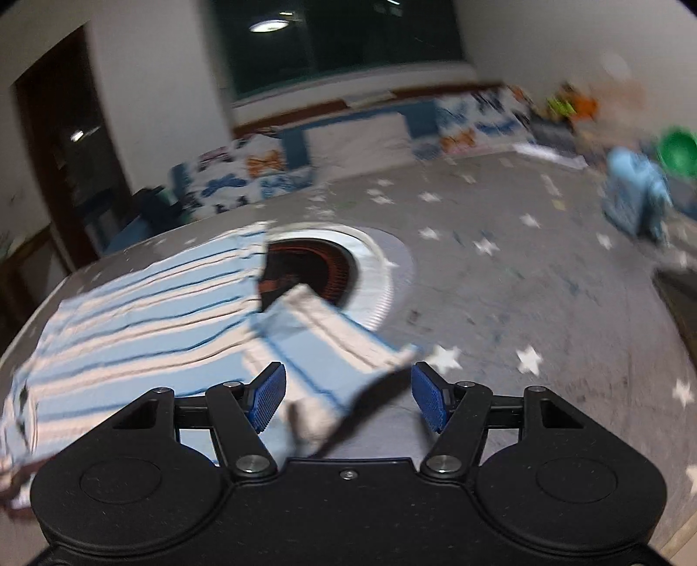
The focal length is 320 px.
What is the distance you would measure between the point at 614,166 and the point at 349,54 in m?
2.61

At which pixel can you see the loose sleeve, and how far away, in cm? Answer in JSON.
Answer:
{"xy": [330, 335], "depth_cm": 23.8}

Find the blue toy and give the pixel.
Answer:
(636, 200)

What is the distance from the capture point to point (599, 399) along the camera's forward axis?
14.2 centimetres

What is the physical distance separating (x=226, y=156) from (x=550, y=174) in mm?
1643

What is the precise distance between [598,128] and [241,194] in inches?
76.71

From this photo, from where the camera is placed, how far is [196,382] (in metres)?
0.23

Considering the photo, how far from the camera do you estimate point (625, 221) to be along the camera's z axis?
0.26 meters

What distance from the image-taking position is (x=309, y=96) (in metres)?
2.13

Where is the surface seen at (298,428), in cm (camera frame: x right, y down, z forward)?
(-2.9, 7.9, 17.3)

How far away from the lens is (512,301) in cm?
22.9

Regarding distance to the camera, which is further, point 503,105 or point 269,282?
point 503,105

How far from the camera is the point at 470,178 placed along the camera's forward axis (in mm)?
468

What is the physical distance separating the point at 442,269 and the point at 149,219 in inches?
59.10

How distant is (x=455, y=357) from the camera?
20.1cm

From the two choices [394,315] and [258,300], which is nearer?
[394,315]

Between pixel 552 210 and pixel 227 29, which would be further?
pixel 227 29

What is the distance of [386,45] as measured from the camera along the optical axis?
213.2cm

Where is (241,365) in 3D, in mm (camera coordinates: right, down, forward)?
(-82, 56, 231)
